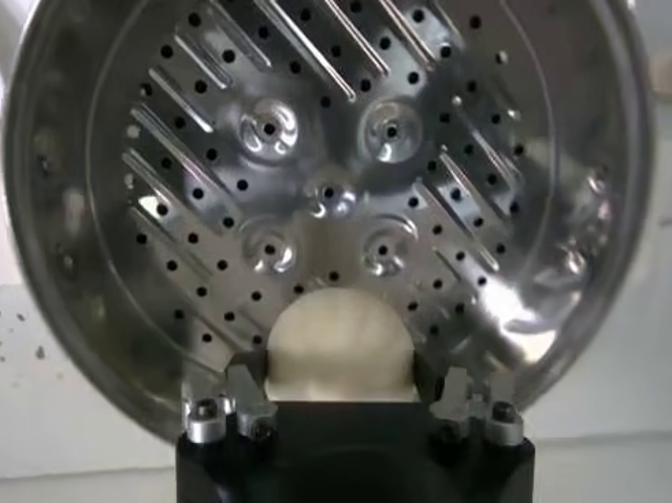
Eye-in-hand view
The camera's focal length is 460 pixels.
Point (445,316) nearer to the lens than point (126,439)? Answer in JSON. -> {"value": true}
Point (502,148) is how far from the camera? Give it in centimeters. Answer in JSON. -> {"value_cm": 27.8}
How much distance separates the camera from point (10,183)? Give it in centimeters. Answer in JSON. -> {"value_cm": 18.9}
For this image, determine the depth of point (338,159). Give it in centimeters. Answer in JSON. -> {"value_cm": 27.1}
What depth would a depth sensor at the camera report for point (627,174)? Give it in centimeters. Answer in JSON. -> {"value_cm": 22.6}
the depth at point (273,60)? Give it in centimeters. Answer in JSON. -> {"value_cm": 25.0}
